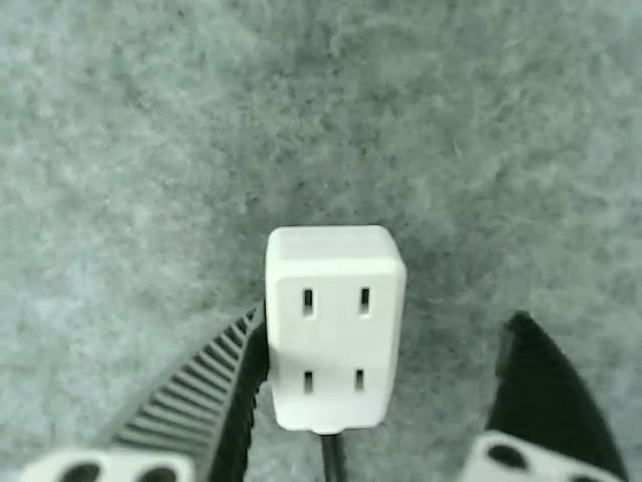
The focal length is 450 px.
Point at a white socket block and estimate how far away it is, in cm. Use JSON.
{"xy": [335, 278], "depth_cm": 8.7}
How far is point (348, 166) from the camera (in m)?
0.100
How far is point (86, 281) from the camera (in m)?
0.107
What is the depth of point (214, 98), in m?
0.095
